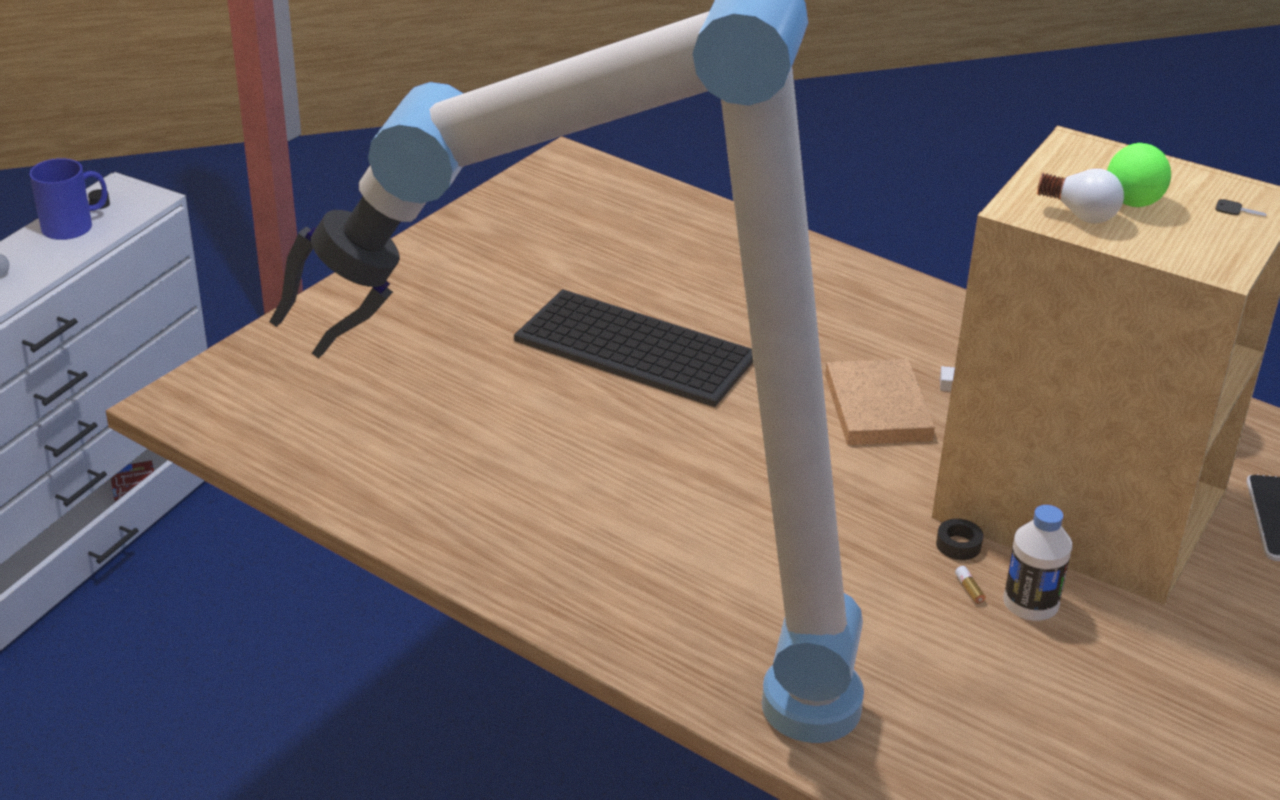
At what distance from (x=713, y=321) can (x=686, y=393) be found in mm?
186

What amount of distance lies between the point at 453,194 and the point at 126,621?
160.8 centimetres

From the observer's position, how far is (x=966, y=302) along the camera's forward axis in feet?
6.498

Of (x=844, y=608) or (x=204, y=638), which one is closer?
(x=844, y=608)

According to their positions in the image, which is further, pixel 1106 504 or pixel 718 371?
pixel 718 371

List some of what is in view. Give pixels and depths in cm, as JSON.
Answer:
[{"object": "bottle", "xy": [1038, 566], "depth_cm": 197.8}, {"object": "battery", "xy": [970, 585], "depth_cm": 204.8}]

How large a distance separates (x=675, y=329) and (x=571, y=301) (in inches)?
6.15

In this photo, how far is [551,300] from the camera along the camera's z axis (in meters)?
2.497

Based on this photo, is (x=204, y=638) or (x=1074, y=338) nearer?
(x=1074, y=338)

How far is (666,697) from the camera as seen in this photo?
1915 millimetres

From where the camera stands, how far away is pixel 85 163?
4.586 m

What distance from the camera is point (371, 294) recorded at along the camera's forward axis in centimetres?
173.2

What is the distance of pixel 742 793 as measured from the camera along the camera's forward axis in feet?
9.728

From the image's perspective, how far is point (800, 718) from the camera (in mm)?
1850

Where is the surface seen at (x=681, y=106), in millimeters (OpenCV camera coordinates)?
(112, -792, 4911)

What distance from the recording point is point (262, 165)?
12.253 feet

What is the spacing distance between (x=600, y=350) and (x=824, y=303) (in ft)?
1.123

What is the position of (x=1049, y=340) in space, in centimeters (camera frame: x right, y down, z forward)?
(43.9, -6.4, 195.0)
